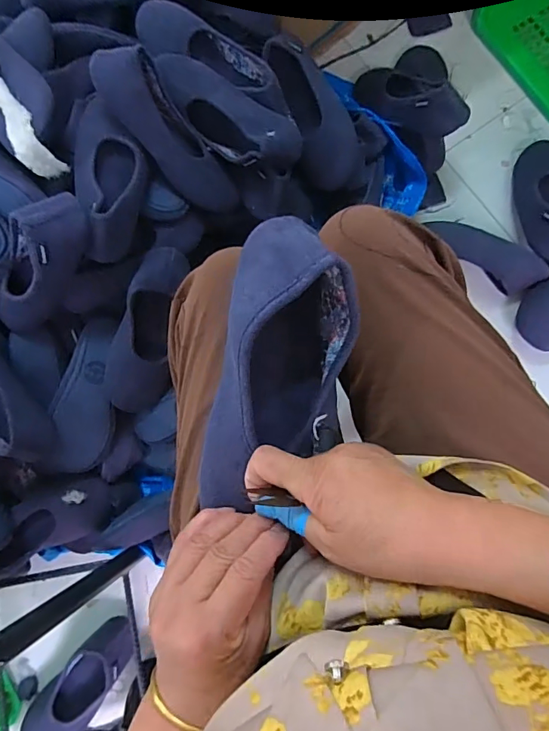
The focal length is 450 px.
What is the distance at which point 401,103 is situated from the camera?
77.7cm

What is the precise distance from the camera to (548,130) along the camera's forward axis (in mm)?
856

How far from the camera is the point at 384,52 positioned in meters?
0.919

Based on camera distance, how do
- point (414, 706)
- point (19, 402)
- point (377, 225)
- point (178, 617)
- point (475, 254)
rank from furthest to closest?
point (475, 254)
point (19, 402)
point (377, 225)
point (178, 617)
point (414, 706)

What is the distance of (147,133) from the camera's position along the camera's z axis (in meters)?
0.630

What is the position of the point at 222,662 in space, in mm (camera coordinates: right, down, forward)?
(-29, 168, 254)

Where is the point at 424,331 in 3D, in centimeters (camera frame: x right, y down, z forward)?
(11.7, -2.6, 34.9)

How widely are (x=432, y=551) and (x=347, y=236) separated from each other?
0.250m

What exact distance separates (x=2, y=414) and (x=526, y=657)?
0.675 metres

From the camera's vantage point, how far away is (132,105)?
60.7 centimetres

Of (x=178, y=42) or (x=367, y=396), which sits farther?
(x=178, y=42)

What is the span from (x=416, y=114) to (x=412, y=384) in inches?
24.49

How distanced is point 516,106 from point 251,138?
0.591 meters

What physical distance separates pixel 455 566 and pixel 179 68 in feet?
2.242

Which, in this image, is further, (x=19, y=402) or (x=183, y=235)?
(x=183, y=235)

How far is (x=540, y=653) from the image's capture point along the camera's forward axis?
0.184 m

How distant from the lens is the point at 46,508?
0.724 metres

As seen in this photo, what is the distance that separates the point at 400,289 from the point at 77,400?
52.4 centimetres

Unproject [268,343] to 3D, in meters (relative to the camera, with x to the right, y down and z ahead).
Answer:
(-0.005, -0.017, 0.342)

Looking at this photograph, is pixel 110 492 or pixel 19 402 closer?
pixel 19 402

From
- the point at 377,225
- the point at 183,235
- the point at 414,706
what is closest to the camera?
the point at 414,706

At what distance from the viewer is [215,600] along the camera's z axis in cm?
25.9

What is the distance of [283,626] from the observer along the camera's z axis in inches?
11.21
